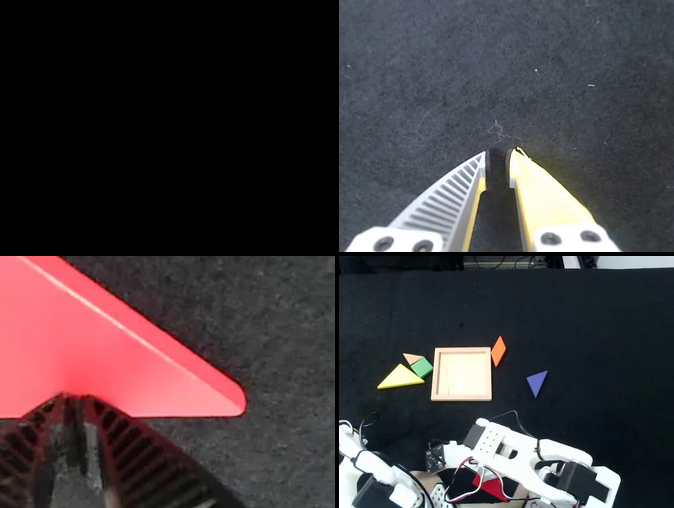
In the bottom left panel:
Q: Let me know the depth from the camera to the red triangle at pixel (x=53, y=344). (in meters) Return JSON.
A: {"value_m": 0.118}
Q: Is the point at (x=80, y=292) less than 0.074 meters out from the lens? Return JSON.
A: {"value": false}
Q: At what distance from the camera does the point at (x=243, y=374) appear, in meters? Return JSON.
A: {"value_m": 0.117}
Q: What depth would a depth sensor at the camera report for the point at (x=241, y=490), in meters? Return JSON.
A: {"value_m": 0.142}
